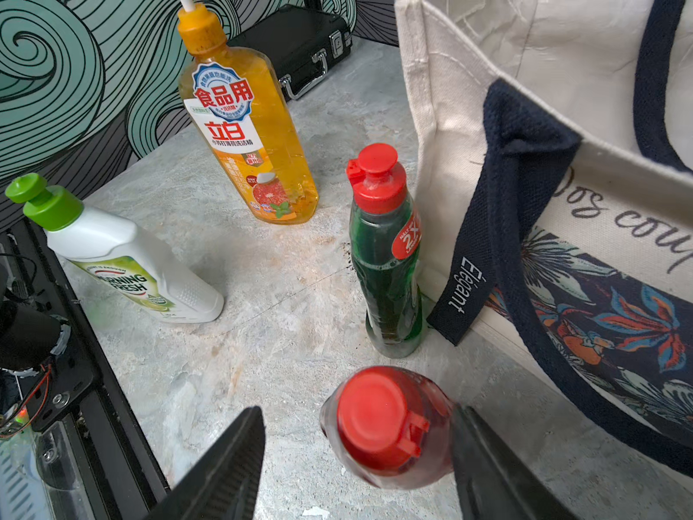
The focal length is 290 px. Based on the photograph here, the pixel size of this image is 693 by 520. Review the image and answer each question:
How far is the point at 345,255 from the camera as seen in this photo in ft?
1.227

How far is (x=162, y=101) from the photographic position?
1.977 feet

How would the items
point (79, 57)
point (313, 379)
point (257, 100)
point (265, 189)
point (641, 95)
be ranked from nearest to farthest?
point (641, 95), point (257, 100), point (313, 379), point (265, 189), point (79, 57)

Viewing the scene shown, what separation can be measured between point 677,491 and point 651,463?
0.019 metres

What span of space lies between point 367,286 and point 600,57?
0.225m

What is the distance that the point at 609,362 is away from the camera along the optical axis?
0.196 m

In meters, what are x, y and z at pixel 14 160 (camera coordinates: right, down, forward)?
(-0.561, -0.157, 0.499)

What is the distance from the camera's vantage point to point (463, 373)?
0.280m

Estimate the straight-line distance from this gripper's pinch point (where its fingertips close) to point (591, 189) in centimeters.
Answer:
14.8

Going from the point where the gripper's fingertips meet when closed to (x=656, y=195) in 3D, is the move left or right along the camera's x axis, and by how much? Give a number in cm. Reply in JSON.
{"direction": "right", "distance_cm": 11.5}

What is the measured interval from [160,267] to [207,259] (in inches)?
5.27

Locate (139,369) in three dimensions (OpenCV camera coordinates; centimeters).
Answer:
(-23.9, 11.8, 34.1)

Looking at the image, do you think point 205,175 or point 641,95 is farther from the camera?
point 205,175

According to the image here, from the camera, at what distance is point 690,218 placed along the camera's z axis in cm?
11.1

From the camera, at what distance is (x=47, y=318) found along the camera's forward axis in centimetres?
35.9

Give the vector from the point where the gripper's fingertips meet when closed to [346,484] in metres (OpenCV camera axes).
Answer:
(-0.002, 0.131, 0.158)

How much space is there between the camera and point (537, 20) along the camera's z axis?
0.200 m

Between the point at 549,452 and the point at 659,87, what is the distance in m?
0.267

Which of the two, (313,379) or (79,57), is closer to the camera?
(313,379)

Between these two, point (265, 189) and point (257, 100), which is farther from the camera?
point (265, 189)

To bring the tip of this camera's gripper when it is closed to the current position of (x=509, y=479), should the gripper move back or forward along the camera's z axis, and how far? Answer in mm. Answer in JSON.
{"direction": "back", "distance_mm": 30}

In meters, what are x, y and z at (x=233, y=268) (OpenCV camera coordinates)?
(-0.151, 0.010, 0.394)

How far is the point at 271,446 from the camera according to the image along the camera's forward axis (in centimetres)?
27.8

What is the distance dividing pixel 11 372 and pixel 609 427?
0.559 meters

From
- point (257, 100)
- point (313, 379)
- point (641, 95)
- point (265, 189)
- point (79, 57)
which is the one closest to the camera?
point (641, 95)

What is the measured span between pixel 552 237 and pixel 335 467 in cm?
24.3

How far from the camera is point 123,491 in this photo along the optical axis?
0.913 ft
